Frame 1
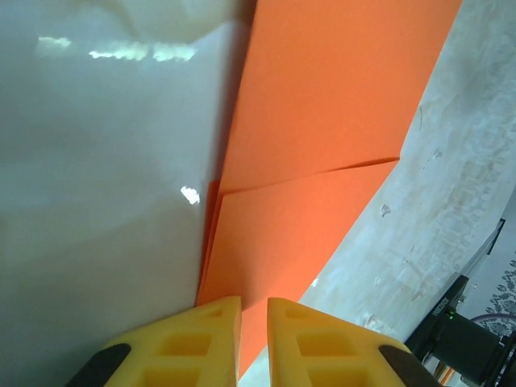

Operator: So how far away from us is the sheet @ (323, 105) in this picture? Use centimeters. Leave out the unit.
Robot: 8.4
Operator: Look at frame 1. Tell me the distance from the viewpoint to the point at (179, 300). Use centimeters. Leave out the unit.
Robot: 7.8
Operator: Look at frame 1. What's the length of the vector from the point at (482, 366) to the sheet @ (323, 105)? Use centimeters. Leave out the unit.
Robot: 39.2
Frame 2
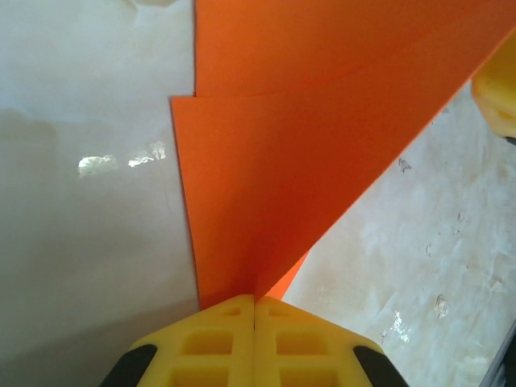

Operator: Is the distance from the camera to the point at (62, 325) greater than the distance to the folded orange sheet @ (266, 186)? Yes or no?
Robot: no
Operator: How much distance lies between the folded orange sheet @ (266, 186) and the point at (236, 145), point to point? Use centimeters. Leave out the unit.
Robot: 1.4
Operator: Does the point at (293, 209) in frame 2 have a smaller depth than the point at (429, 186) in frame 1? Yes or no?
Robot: yes
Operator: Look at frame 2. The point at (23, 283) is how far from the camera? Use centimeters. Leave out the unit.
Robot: 6.3
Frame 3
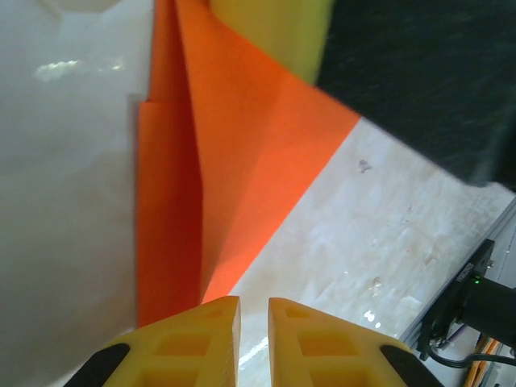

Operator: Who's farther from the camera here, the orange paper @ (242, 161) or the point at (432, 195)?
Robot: point at (432, 195)
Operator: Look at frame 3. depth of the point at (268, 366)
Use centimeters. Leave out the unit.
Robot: 15.1
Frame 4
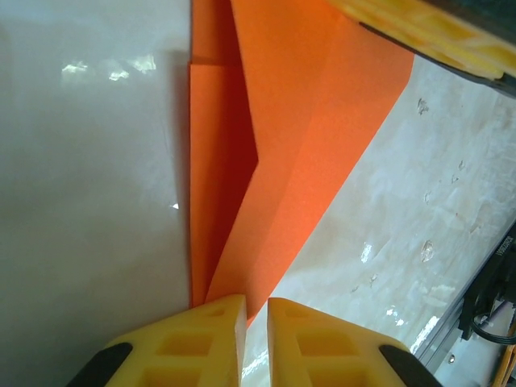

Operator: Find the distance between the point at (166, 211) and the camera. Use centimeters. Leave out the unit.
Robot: 7.0
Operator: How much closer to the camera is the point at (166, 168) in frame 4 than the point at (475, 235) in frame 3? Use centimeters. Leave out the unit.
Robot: 31.3
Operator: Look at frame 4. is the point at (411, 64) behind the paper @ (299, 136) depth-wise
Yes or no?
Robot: yes
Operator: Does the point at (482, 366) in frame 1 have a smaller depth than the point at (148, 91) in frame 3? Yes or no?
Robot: no
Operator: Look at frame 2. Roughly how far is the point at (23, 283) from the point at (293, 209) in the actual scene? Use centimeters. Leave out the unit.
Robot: 6.6
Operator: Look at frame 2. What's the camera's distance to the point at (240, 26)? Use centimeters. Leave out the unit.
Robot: 9.0
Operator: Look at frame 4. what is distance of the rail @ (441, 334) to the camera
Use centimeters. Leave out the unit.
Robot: 29.0
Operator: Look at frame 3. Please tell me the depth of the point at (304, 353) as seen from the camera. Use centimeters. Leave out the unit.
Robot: 6.5
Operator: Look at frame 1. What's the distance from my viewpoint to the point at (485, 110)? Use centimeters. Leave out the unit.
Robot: 20.9
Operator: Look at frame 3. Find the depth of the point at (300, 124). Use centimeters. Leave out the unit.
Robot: 11.3
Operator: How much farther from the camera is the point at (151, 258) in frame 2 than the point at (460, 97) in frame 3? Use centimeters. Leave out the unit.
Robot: 3.7
